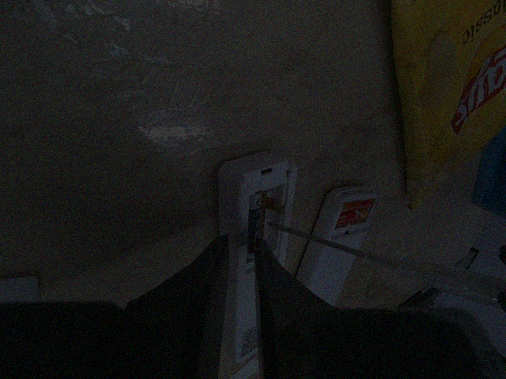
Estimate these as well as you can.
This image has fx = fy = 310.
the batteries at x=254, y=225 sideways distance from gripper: right 7 millimetres
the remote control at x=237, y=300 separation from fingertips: 39 millimetres
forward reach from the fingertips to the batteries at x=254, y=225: 9 millimetres
